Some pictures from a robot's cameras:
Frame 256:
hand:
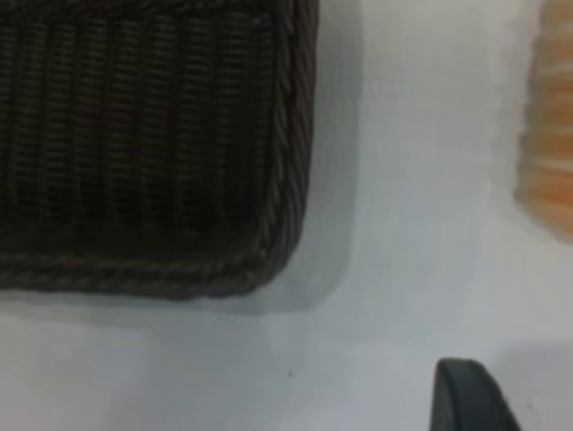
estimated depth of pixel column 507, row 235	0.34 m.
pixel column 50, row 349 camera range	0.39 m.
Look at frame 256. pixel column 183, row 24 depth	0.40 m.
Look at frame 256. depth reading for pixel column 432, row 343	0.34 m.
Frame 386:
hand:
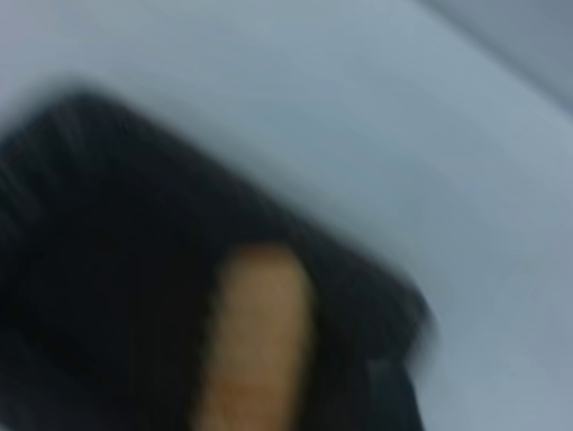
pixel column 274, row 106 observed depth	0.55 m.
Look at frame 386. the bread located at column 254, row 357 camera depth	0.39 m.
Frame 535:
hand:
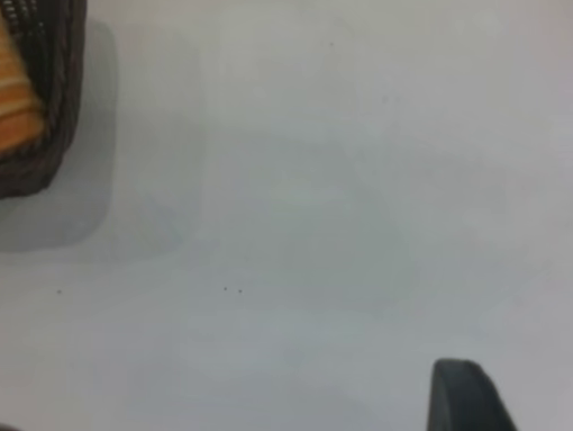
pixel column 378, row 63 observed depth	0.54 m.
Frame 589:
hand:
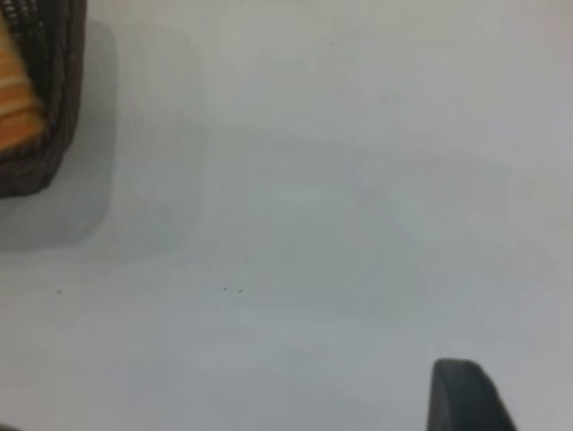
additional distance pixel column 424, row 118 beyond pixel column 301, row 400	0.11 m.
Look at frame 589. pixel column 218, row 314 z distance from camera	0.43 m.
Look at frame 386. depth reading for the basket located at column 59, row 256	0.47 m.
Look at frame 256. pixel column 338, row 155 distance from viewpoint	0.37 m.
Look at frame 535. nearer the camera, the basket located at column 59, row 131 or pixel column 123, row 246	The basket located at column 59, row 131.
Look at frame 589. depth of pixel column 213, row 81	0.52 m.
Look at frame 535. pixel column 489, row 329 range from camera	0.44 m.
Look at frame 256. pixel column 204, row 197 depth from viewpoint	0.37 m.
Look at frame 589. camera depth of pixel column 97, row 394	0.40 m.
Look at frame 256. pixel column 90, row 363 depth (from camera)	0.38 m.
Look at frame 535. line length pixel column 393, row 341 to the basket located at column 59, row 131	0.24 m.
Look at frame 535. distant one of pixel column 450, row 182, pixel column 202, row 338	Pixel column 450, row 182.
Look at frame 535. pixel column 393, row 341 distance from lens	0.43 m.
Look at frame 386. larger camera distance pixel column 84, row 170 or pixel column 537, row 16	Pixel column 537, row 16.
